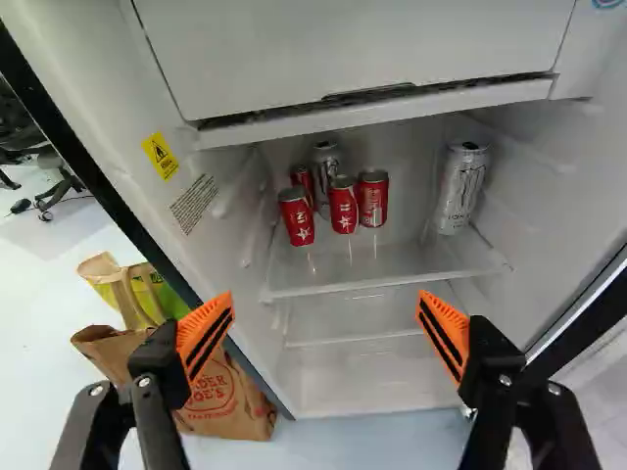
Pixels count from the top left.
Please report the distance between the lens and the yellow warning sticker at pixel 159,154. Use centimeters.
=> 18.6
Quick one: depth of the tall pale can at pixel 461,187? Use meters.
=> 0.366
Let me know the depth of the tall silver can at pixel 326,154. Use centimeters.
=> 42.0
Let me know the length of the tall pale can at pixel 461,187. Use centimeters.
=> 15.4
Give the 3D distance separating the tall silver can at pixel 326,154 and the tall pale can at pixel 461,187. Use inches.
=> 9.1
